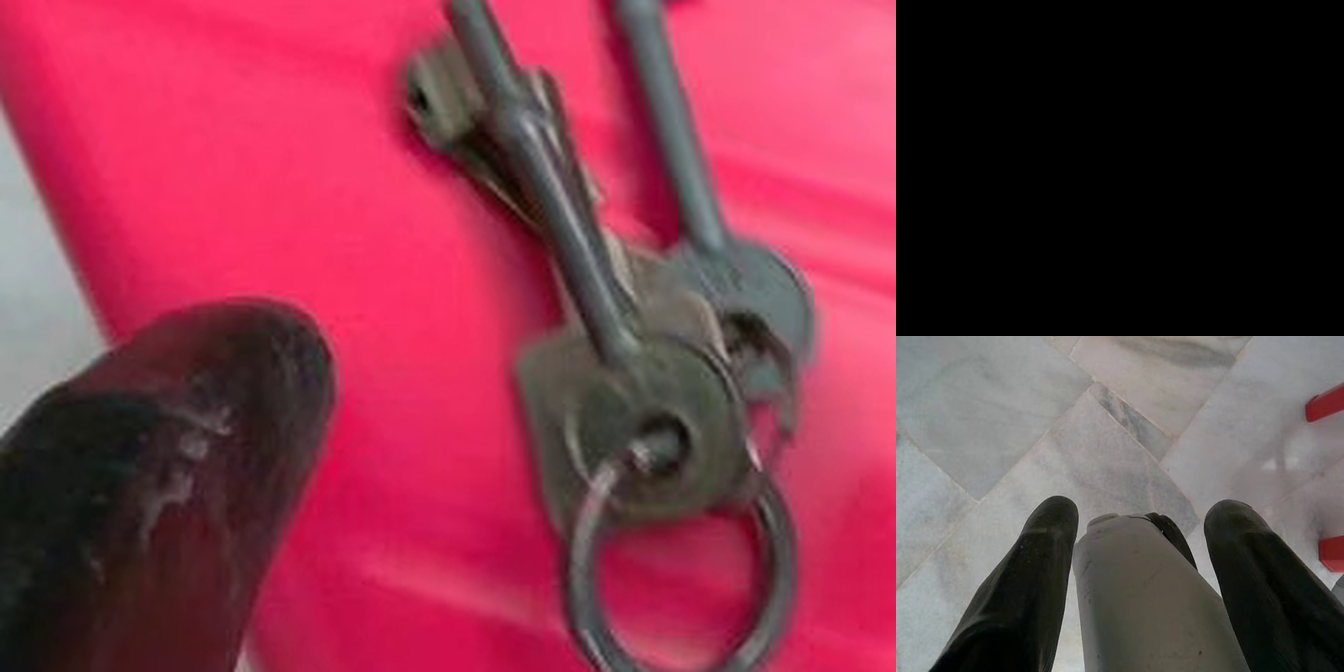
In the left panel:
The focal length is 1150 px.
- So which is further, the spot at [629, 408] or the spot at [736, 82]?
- the spot at [736, 82]
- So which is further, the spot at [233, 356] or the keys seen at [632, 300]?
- the keys seen at [632, 300]
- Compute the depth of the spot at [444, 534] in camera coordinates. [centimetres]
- approx. 12.1 cm
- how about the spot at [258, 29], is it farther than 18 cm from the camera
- nope
